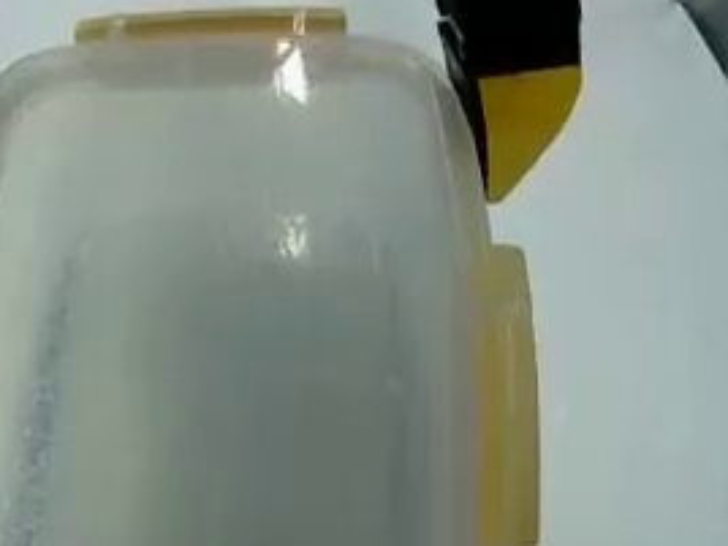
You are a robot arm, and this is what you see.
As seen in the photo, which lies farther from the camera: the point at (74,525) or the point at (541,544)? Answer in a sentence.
In terms of distance to the camera, between the point at (74,525) and the point at (541,544) the larger belongs to the point at (541,544).
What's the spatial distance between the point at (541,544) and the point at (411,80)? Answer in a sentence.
Between the point at (541,544) and the point at (411,80), the distance is 13.0 cm.
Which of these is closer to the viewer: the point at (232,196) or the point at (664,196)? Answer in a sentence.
In the depth comparison of the point at (232,196) and the point at (664,196), the closer one is the point at (232,196).
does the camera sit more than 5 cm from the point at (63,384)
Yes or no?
Yes
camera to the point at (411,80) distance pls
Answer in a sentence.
In camera coordinates, the point at (411,80) has a depth of 15.1 cm.
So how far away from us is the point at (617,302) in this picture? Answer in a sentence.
Along the camera's viewing axis, the point at (617,302) is 18.3 cm out.
